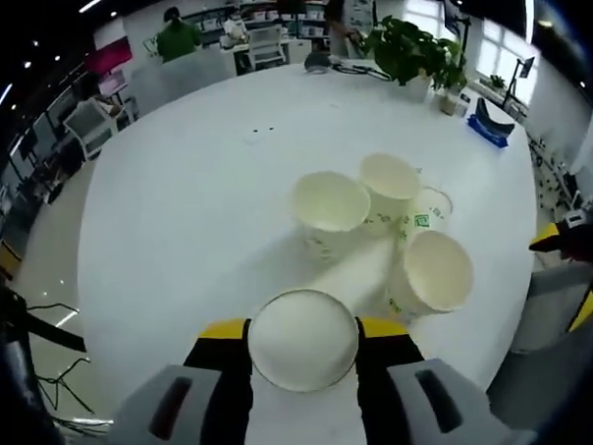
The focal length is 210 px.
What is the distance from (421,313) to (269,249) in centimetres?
18.3

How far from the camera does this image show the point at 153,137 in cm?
46.6

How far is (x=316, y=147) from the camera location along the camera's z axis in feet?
1.204

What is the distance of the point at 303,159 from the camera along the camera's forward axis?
347mm

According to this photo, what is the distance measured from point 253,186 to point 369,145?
0.775 ft

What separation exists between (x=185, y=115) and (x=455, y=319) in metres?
0.794

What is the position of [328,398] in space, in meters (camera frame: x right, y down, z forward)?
(0.031, 0.175, 0.150)

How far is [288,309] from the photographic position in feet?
0.305

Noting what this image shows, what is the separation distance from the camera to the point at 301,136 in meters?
0.392

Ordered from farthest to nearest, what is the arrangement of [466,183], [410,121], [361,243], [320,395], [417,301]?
[410,121] → [466,183] → [361,243] → [320,395] → [417,301]

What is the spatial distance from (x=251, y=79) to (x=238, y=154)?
22.25 inches

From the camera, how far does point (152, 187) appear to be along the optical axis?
334 mm

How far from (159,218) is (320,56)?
2.884ft

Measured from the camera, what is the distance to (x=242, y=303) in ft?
0.701

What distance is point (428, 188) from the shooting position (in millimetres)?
214

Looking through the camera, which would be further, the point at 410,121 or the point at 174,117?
the point at 174,117

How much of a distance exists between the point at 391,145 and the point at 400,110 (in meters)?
0.230

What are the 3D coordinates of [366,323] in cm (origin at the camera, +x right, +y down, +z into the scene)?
(3.5, 5.1, 9.2)

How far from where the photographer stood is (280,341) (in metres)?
0.085

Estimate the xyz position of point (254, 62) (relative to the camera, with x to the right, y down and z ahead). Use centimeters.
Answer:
(-56.9, -213.0, 212.0)

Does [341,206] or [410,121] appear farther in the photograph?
[410,121]

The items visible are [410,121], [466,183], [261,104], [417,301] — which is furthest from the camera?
[261,104]

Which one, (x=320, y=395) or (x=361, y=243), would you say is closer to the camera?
(x=320, y=395)
